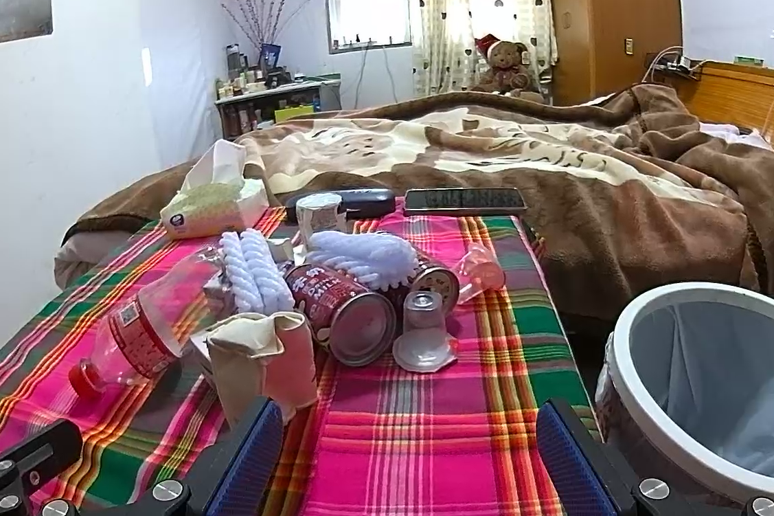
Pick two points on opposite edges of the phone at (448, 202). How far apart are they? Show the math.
Actual size: about 15.5 cm
Edge pixels: (404, 202), (524, 202)
Apparent size = 524 - 404 = 120 px
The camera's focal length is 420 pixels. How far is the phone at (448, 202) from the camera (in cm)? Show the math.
Distance = focal length * actual size / apparent size = 420 * 15.5 / 120 = 54.2 cm
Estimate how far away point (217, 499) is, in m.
0.071
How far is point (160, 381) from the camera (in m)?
0.278
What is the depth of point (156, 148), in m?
1.777
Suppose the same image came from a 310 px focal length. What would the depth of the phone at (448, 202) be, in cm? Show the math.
Distance = focal length * actual size / apparent size = 310 * 15.5 / 120 = 40.0 cm
